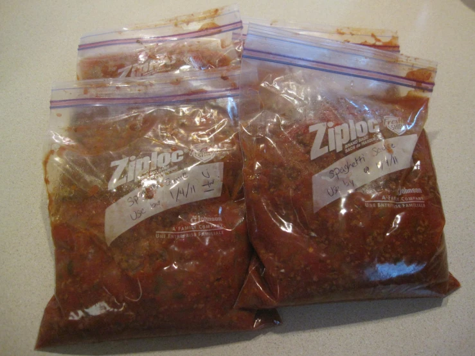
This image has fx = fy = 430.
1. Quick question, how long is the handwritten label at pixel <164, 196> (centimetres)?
10.0 centimeters
